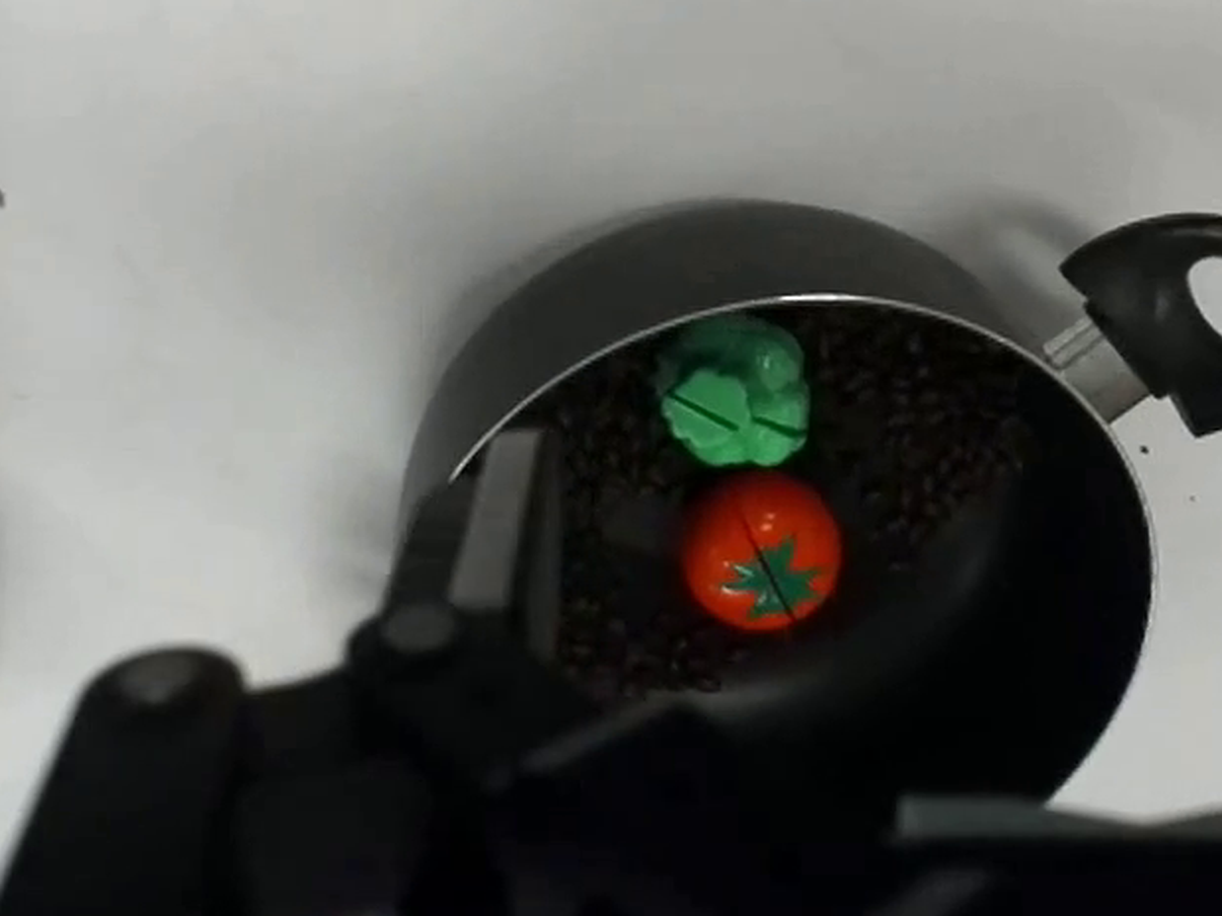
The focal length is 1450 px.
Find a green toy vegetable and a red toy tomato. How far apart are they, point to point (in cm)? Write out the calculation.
Green toy vegetable: at (731, 368), depth ≈ 48.5 cm
Red toy tomato: at (759, 535), depth ≈ 51.5 cm
Difference in the image plane ≈ 6.2 cm
Depth difference = 51.5 - 48.5 = 3.0 cm
Straight-line distance = √(difference in the image plane² + depth difference²) = √(6.2² + 3.0²) = 6.9 cm
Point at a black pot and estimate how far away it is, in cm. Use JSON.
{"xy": [952, 693], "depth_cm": 56.3}
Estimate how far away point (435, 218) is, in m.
0.489
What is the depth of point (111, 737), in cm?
10.1
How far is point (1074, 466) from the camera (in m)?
0.505
